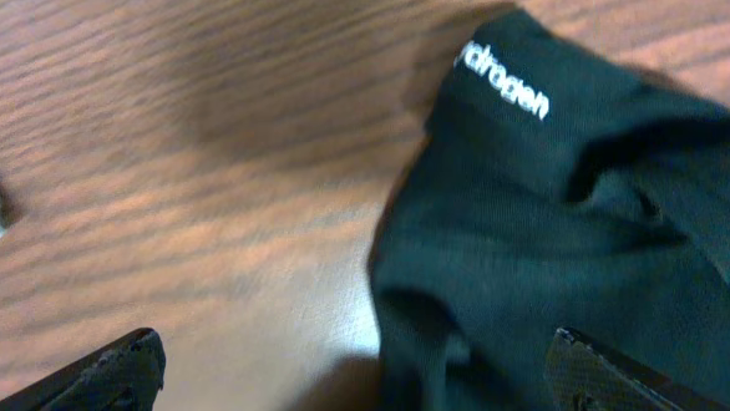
For pointing straight at the tiny white logo near (x=518, y=94), is the needed shift up or down in the camera frame?
[a] up
[b] down
=> a
Along the gripper's axis, how far is the black garment near (x=568, y=223) ahead of the jaws?
[a] 7.8 centimeters
[b] 4.4 centimeters
[c] 14.0 centimeters
[d] 2.5 centimeters
=> a
Is the closest approach of the TCP's axis to the black garment near (x=568, y=223) within 4.4 centimeters?
[a] No
[b] Yes
=> a
Would a move to the left bring the gripper in line with the tiny white logo near (x=518, y=94)?
[a] No
[b] Yes
=> a
How far ahead of your fingertips is the tiny white logo near (x=518, y=94), counting only the way the gripper faces?
[a] 14.8 centimeters
[b] 8.5 centimeters
=> b
